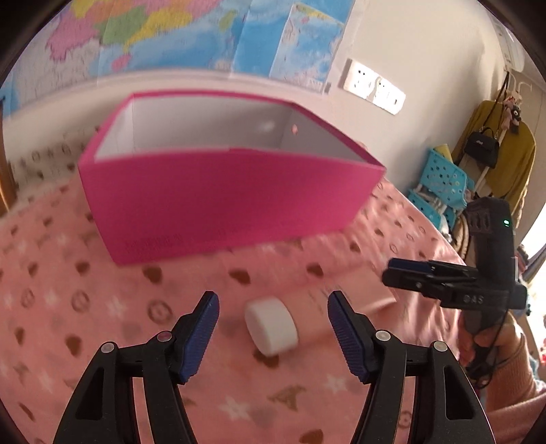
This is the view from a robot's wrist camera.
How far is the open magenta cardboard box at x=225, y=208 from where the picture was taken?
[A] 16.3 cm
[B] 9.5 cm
A
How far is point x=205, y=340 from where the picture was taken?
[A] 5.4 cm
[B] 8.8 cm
B
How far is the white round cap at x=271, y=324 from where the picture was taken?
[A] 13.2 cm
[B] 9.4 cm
A
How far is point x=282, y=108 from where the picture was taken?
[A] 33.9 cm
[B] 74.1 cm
A
